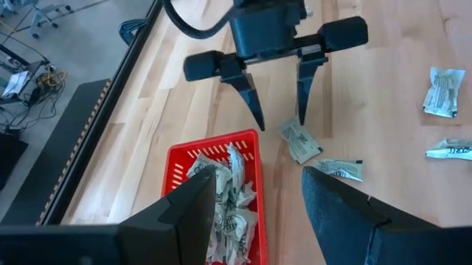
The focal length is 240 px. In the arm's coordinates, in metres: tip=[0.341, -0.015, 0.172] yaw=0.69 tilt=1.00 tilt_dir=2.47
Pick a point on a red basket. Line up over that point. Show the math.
Red basket: pixel (182, 154)
Where the gripper would land: (300, 244)
Offset right in the image ~ -0.120 m
Offset up in the image ~ 0.101 m
Image right, in the arm's axes = (cos(yaw), sin(yaw)) = (cos(0.69), sin(0.69)) = (0.771, 0.637)
Image up, in the arm's axes = (-sin(yaw), cos(yaw)) = (-0.637, 0.771)
Move = offset right * image right + offset up * image up = -0.120 * (0.771, 0.637) + 0.101 * (-0.637, 0.771) = (-0.157, 0.001) m
New position = tip + move = (0.341, -0.015) + (-0.157, 0.001) = (0.184, -0.014) m
Distance to move = sqrt((-0.157)**2 + 0.001**2) = 0.157 m
Lined up to begin with (within 0.02 m)? 0.157 >= 0.02, so no
